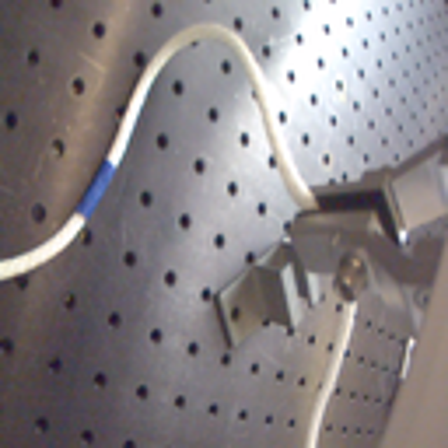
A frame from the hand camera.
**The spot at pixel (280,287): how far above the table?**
Its height is 2.4 cm.

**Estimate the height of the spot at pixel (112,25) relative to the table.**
It's 0.0 cm up.

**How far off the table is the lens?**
It's 17.7 cm up.

